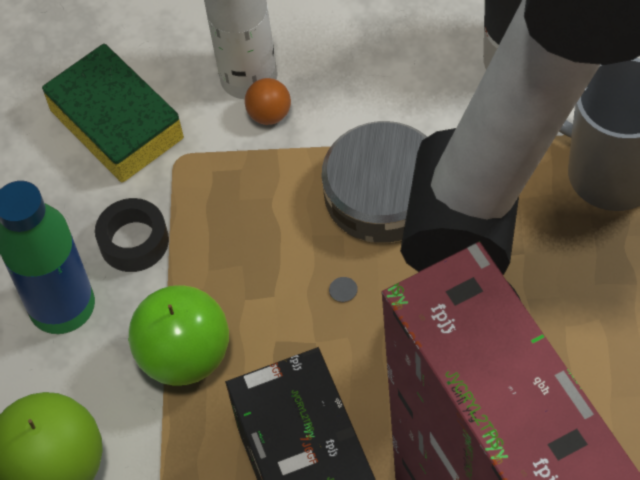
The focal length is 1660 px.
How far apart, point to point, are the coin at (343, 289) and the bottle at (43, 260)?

Around 0.210 m.

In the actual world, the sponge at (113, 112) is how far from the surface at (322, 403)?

Around 0.305 m.

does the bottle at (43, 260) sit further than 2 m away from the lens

No.

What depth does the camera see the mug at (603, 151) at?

Around 1.103 m.

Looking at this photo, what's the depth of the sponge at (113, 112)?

Around 1.197 m.

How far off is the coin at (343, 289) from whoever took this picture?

Around 1.141 m.

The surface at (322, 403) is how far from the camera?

Around 1.013 m.

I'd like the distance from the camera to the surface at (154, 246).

Around 1.150 m.

